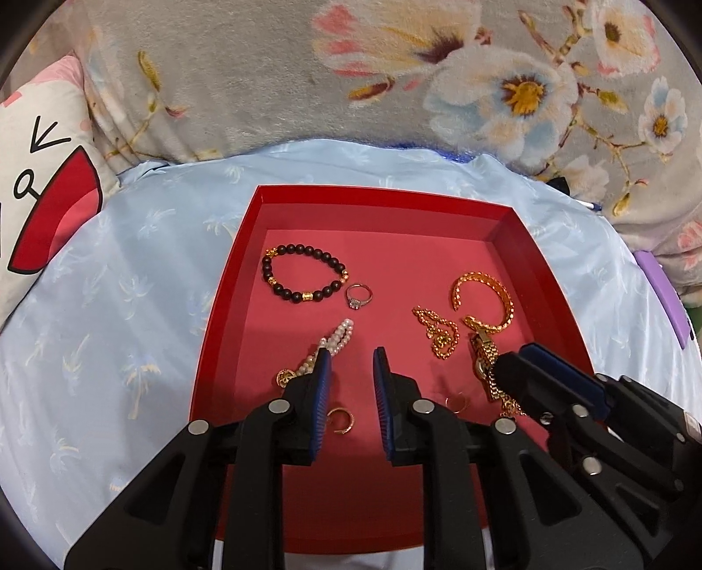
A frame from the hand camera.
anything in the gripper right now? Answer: No, jaws are open and empty
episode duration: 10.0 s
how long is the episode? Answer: 10.0 s
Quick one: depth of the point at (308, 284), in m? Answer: 0.205
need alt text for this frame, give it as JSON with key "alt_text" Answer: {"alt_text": "Wrist-camera view of black gripper jaws above a red tray holding assorted jewelry on a pale blue sheet"}
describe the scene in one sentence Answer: An open black gripper is over a red tray of jewelry, including bracelets and rings, set on a light blue sheet with floral fabric behind it.
